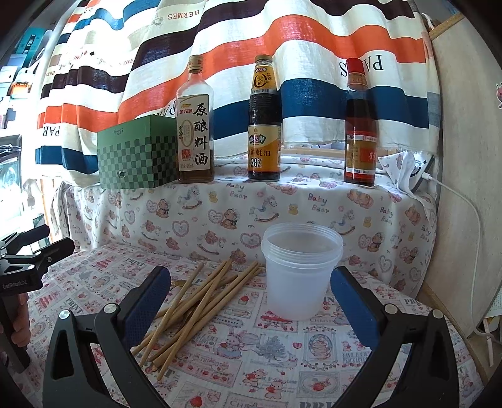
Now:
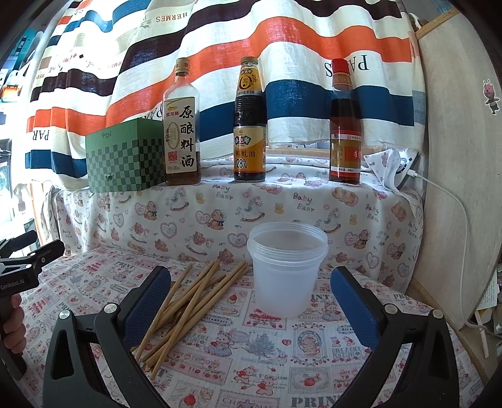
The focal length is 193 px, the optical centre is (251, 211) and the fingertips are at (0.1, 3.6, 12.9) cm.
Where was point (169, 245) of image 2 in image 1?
[180, 244]
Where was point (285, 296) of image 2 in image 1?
[298, 299]
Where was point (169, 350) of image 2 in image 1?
[178, 351]
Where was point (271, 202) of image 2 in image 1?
[285, 202]
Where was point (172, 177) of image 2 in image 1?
[185, 175]
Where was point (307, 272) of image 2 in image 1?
[320, 275]
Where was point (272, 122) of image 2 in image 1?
[287, 121]
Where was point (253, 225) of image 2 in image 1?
[267, 226]
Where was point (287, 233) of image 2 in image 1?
[301, 234]
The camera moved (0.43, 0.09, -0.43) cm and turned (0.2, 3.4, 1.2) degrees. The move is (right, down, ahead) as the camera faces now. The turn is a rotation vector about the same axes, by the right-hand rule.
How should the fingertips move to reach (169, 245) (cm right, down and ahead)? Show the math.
Match in image 1: (180, 244)
Lens distortion: small
With the camera's turn undone = (180, 244) rotated by (-0.2, -3.4, -1.2) degrees = (167, 247)
Disparity in x = 167 - 169 = -2 px, too small to triangulate
Depth by eye: about 34.5 cm
Right of the camera: about -15.8 cm
Down from the camera: about 6.6 cm
From the fingertips = (right, down, depth) - fingertips = (-15.8, 6.6, 34.5) - (0.1, 3.6, 12.9) = (-15.9, 3.0, 21.6) cm
Between the fingers? no
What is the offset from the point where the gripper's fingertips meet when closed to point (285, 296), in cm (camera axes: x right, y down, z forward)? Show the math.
Match in image 1: (298, 299)
Lens distortion: small
With the camera's turn undone = (298, 299) rotated by (-0.2, -3.4, -1.2) degrees = (288, 298)
Disparity in x = 288 - 285 = 3 px, too small to triangulate
Depth by eye: about 20.5 cm
Right of the camera: about 4.0 cm
Down from the camera: about 9.8 cm
From the fingertips = (right, down, depth) - fingertips = (4.0, 9.8, 20.5) - (0.1, 3.6, 12.9) = (3.9, 6.2, 7.6) cm
Between the fingers? no
